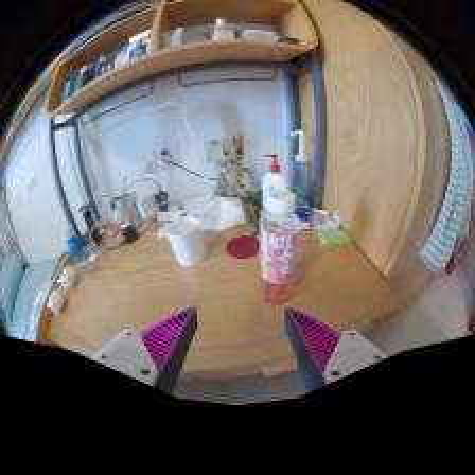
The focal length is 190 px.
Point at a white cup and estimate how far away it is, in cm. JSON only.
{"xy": [187, 242], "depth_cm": 37.5}
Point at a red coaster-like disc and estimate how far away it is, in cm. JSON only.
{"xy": [242, 249], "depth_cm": 44.8}
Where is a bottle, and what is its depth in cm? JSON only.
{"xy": [276, 225], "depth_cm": 22.7}
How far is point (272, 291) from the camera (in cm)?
28.8
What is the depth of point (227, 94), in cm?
50.1
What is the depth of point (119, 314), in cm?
30.2
